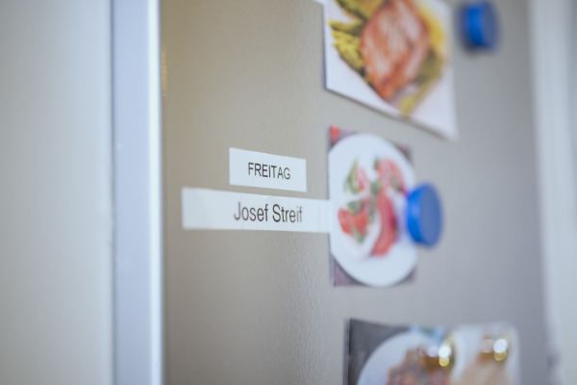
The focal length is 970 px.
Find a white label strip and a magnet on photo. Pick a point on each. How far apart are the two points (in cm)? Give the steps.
White label strip: at (253, 211), depth ≈ 38.3 cm
Magnet on photo: at (424, 216), depth ≈ 48.3 cm
Offset across the image ≈ 8.2 cm
Depth offset = 48.3 − 38.3 = 10.0 cm
Total distance = √(offset across the image² + depth offset²) = √(8.2² + 10.0²) = 12.9 cm
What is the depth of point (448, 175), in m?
0.532
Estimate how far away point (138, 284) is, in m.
0.350
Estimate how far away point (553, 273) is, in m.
0.641
